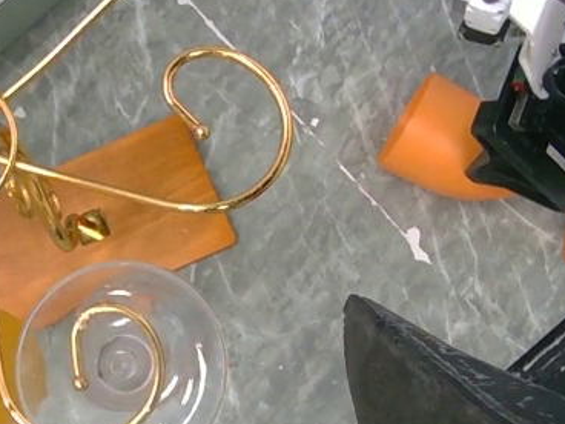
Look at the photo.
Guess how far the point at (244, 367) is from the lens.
Its depth is about 54.7 cm.
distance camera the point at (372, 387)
12.9 cm or so.
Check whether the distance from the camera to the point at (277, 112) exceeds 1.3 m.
no
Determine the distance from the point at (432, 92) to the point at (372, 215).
roughly 11.5 cm
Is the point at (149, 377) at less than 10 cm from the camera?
no
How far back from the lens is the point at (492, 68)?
Maybe 60.2 cm.
